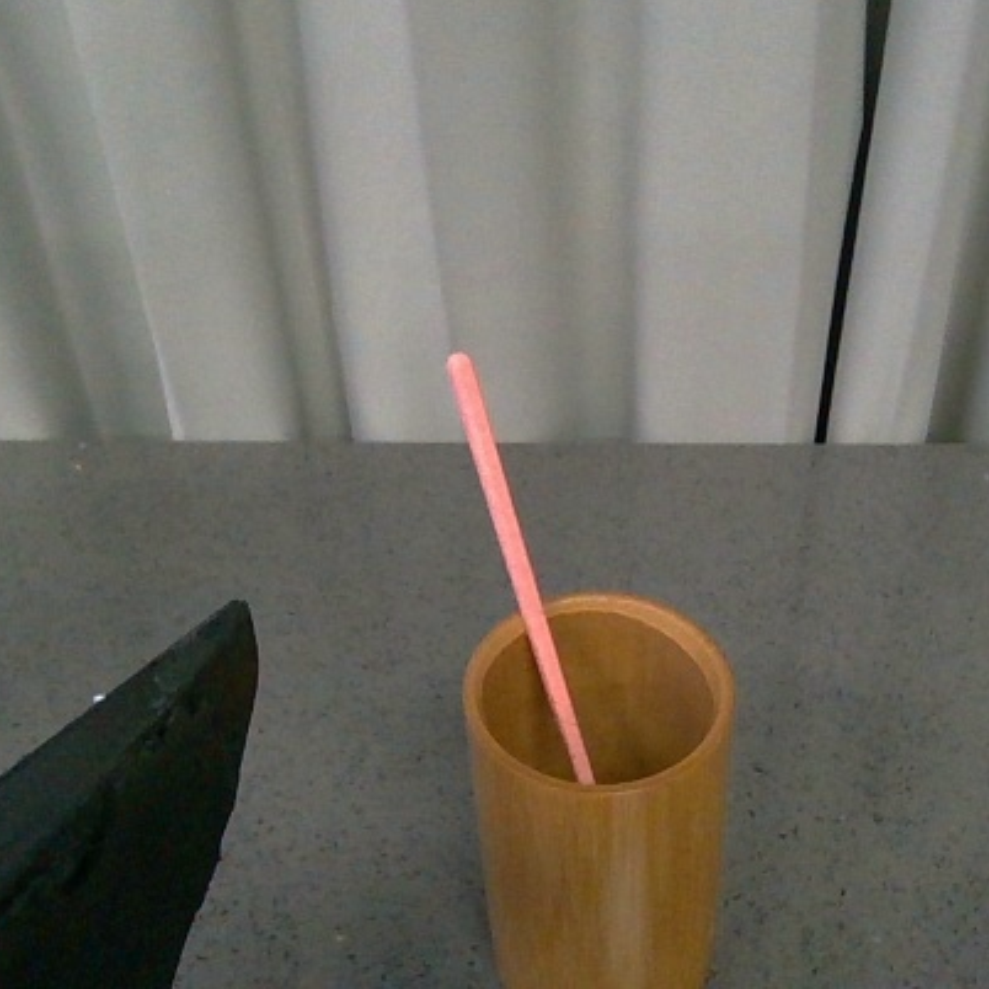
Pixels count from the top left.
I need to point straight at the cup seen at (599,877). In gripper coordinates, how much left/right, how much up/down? right 0.3 cm and down 18.5 cm
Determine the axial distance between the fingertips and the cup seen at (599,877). 9.9 cm
